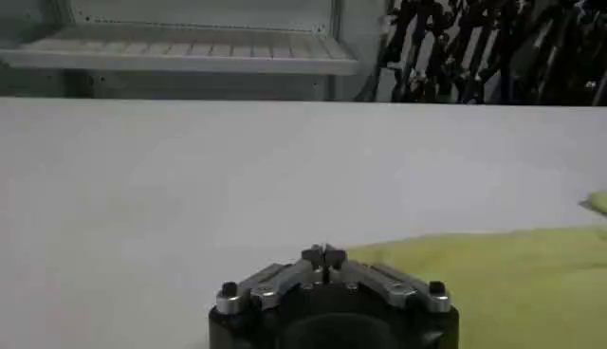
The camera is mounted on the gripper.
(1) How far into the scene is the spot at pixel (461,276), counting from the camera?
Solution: 22.3 cm
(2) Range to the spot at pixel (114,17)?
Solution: 104.6 cm
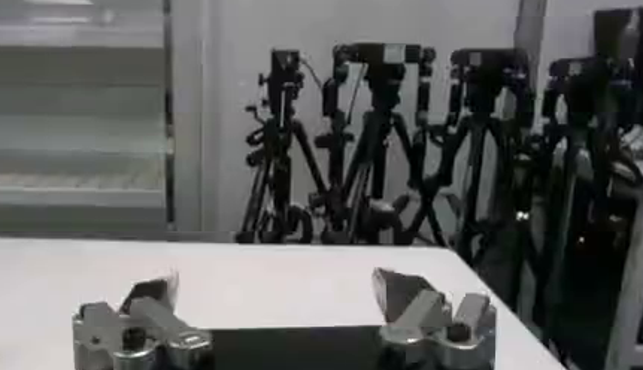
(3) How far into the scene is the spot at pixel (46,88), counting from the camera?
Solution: 138.0 cm
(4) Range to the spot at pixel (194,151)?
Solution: 144.3 cm
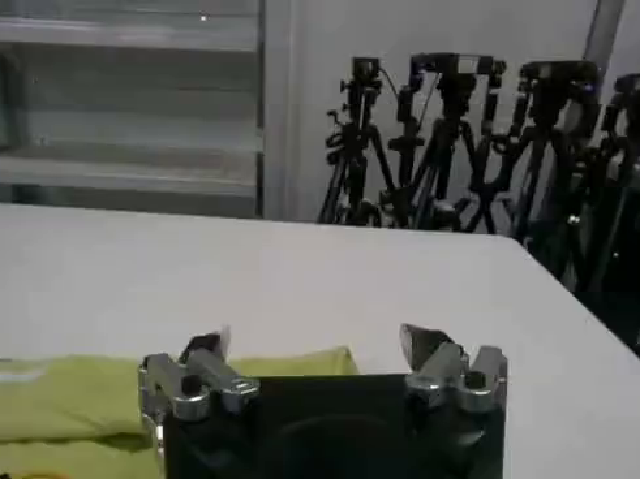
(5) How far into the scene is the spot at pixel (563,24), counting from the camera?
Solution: 153.5 cm
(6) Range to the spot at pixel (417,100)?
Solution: 144.5 cm
